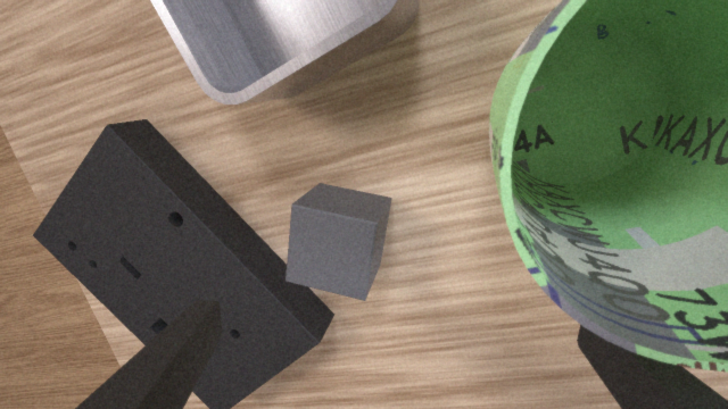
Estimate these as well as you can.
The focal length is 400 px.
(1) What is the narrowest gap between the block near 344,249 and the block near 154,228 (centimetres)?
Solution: 1.7 cm.
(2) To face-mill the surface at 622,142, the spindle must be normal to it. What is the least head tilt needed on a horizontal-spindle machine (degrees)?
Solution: 90°.
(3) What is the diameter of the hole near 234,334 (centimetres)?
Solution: 0.5 cm.
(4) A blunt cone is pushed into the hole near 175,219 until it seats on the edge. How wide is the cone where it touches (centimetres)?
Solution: 0.7 cm.
